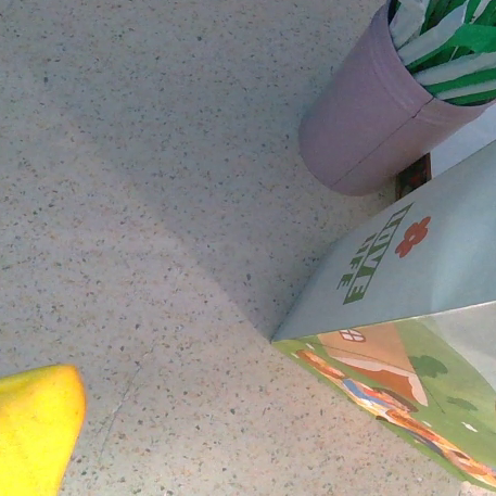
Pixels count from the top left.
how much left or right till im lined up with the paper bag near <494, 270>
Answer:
7 centimeters to the right.
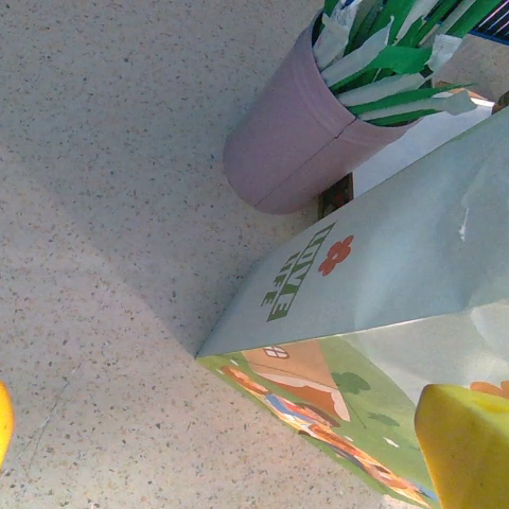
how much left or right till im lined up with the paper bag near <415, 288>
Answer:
7 centimeters to the right.
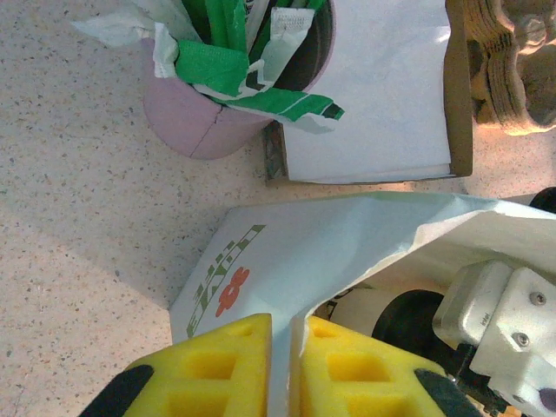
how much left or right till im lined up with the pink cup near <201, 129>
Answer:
5 centimeters to the left.
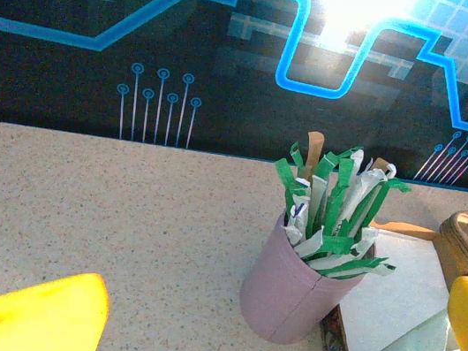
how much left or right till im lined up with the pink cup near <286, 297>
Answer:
1 centimeter to the right.
